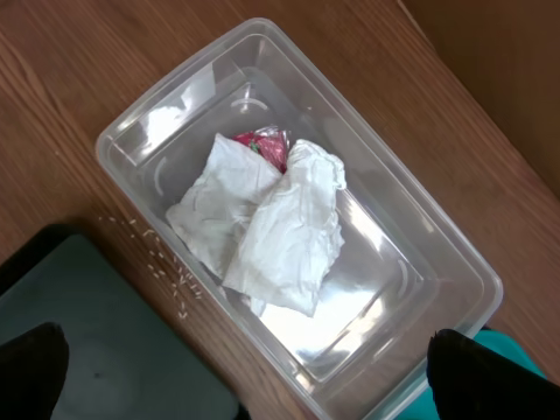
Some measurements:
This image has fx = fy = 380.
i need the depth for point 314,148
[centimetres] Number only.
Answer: 37.5
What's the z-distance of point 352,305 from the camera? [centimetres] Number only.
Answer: 40.7
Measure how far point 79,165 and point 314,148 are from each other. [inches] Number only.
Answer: 9.5
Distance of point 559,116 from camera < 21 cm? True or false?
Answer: False.
